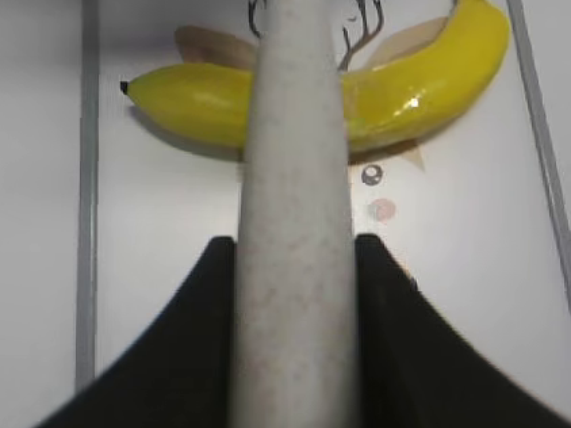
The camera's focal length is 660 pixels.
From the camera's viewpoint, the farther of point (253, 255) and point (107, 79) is point (107, 79).
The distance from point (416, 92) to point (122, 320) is 158 millimeters.
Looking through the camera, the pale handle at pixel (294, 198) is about 101 millimeters away.
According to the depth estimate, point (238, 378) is 94 millimeters from the camera.
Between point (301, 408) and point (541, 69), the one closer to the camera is point (301, 408).
